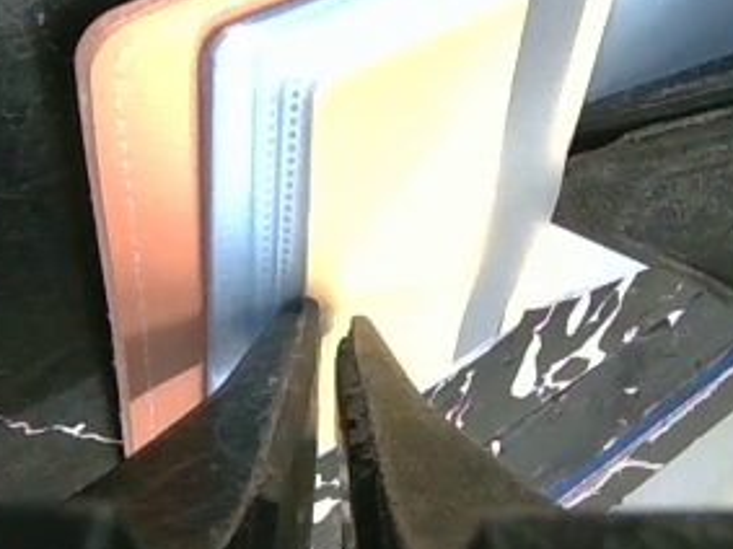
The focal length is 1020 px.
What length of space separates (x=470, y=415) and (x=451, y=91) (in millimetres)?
125

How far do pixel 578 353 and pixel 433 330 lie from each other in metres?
0.100

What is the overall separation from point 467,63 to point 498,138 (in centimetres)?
1.9

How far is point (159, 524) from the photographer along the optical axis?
74mm

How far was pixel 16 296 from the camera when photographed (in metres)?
0.124

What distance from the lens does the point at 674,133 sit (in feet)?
0.520

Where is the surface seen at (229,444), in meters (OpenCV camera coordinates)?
(-0.013, 0.015, 0.094)

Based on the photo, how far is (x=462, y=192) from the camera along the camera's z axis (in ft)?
0.508

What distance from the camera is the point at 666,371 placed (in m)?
0.338

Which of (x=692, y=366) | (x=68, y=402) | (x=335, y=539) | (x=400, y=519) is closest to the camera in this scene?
(x=400, y=519)

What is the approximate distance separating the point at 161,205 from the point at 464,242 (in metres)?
0.061

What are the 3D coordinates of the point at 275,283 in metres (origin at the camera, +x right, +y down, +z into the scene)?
(-0.012, 0.001, 0.140)

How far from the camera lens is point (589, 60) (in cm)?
15.4

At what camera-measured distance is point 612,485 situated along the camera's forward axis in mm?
374

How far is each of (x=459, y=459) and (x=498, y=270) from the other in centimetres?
9.3

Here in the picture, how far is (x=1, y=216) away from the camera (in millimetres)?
114

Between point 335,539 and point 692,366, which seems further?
point 692,366

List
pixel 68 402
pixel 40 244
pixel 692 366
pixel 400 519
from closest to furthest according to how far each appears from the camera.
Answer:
pixel 400 519 < pixel 40 244 < pixel 68 402 < pixel 692 366

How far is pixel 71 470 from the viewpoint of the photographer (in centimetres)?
15.5

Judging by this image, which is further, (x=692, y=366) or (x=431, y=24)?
(x=692, y=366)

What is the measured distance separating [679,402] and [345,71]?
0.281 meters

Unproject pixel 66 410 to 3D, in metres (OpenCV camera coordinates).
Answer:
(-0.043, 0.019, 0.145)

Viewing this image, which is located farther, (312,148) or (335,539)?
(335,539)
